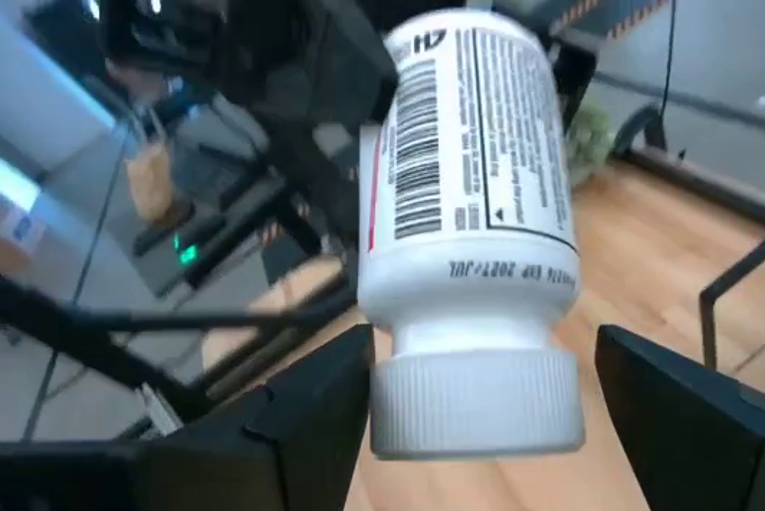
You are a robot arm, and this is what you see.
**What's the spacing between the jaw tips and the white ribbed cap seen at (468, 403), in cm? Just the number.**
2.8

